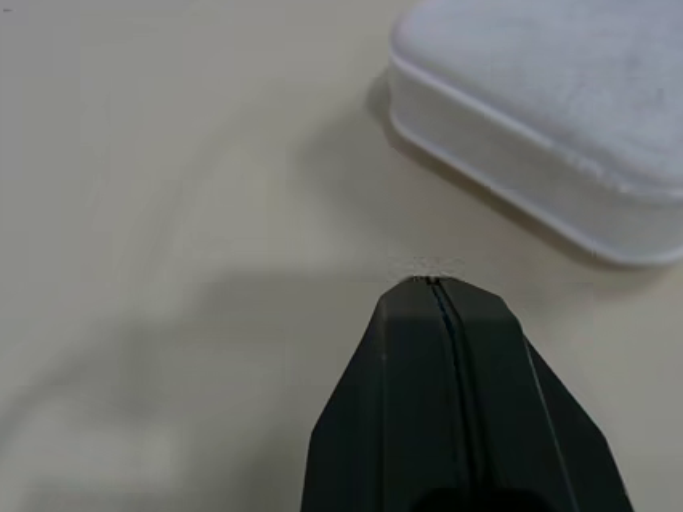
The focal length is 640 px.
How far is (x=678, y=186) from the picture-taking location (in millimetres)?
107

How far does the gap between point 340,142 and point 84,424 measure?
9.1 cm

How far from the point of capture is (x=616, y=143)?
0.111 m

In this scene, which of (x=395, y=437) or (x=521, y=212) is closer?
(x=395, y=437)

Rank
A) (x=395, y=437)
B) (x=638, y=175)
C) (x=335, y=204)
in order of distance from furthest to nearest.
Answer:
(x=335, y=204) → (x=638, y=175) → (x=395, y=437)

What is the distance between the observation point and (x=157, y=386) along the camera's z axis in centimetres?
13.8

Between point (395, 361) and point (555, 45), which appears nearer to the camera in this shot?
point (395, 361)

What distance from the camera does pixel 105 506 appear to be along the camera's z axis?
0.127 meters

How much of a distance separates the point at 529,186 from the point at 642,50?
0.115ft

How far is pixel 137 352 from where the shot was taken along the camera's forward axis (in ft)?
0.473

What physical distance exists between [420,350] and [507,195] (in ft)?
0.260

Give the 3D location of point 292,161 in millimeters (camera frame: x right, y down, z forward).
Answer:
(-13, -25, 167)

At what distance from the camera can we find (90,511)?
12.7 cm

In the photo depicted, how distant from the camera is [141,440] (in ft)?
0.434

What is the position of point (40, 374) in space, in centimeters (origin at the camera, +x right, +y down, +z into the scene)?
(-6.7, 2.7, 14.6)

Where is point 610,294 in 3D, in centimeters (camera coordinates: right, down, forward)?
(5.8, 0.8, 13.1)

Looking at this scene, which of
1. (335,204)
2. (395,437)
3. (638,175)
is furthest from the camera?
(335,204)

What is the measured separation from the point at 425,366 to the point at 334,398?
0.41 inches

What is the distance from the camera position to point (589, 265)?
136 mm

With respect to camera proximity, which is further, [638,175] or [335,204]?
[335,204]

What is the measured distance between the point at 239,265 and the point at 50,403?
1.99 inches

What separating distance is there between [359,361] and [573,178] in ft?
0.229

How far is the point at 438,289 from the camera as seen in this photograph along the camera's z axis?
0.084m
